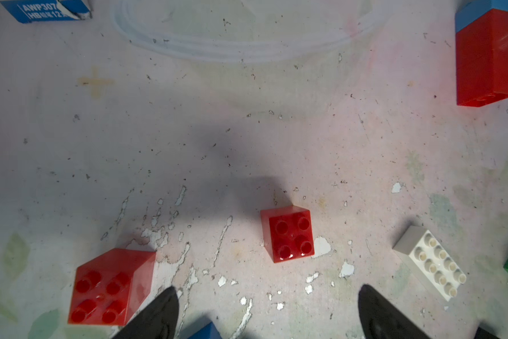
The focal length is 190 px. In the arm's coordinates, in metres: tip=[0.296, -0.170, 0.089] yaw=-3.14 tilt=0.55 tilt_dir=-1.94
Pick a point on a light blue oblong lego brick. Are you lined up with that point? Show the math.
Light blue oblong lego brick: pixel (479, 6)
Where the gripper would land: (249, 243)
Gap right in the image: about 0.231 m
Gap up in the image: about 0.218 m
Image right, in the arm's axes = (cos(yaw), sin(yaw)) = (cos(-3.14), sin(-3.14)) = (-1.000, -0.002)
Image up, in the arm's axes = (-sin(yaw), cos(yaw)) = (0.002, -1.000)
Move = gap right * image right + gap up * image up = 0.231 * (-1.000, -0.002) + 0.218 * (0.002, -1.000) = (-0.231, -0.218) m
Target = tip + move = (0.296, -0.170) + (-0.231, -0.218) = (0.065, -0.388) m
Distance to move = sqrt((-0.231)^2 + (-0.218)^2) = 0.318 m
Lined up (within 0.02 m)? 0.318 >= 0.02, so no
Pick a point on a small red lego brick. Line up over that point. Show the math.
Small red lego brick: pixel (112, 283)
Where the gripper would land: (249, 243)
Gap right in the image: about -0.087 m
Gap up in the image: about -0.007 m
Image right, in the arm's axes = (cos(yaw), sin(yaw)) = (cos(-3.14), sin(-3.14)) = (-1.000, -0.002)
Image up, in the arm's axes = (-sin(yaw), cos(yaw)) = (0.002, -1.000)
Move = gap right * image right + gap up * image up = -0.087 * (-1.000, -0.002) + (-0.007) * (0.002, -1.000) = (0.087, 0.007) m
Target = tip + move = (0.296, -0.170) + (0.087, 0.007) = (0.383, -0.163) m
Distance to move = sqrt(0.087^2 + 0.007^2) = 0.087 m
Lined up before the move (within 0.02 m)? 0.087 >= 0.02, so no
